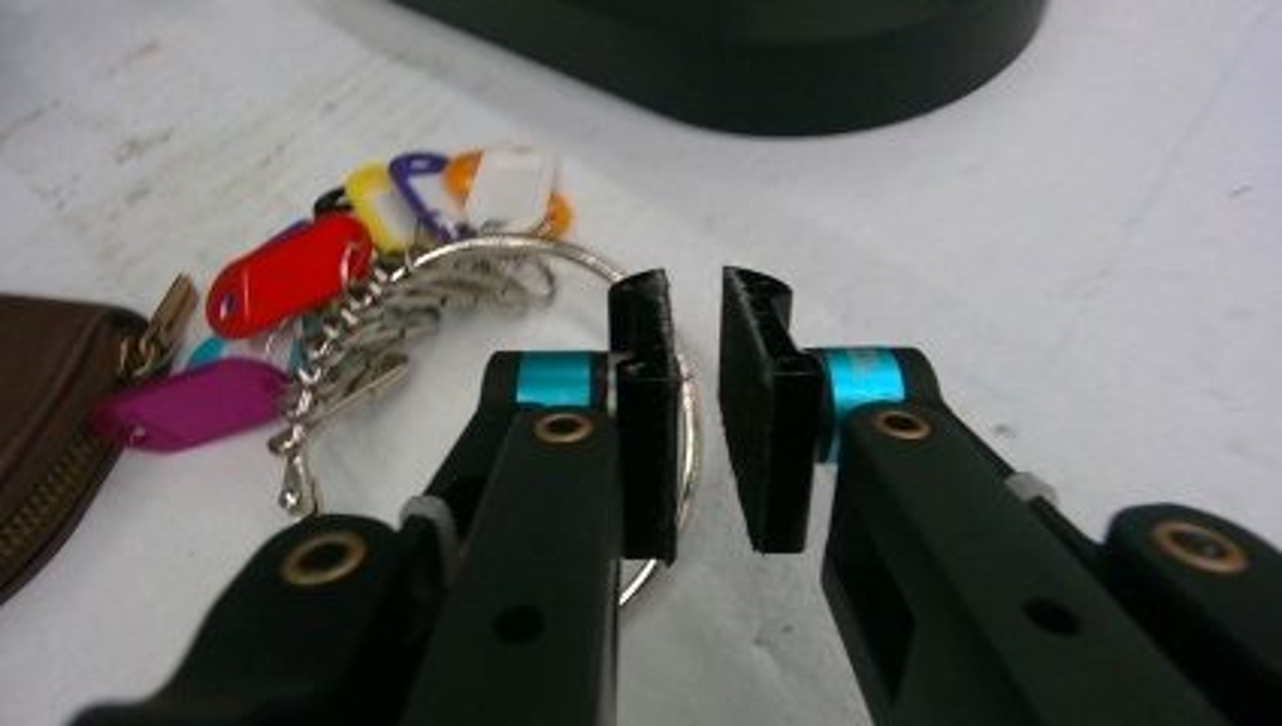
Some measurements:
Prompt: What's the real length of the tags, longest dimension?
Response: 0.044 metres

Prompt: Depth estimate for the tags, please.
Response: 0.152 metres

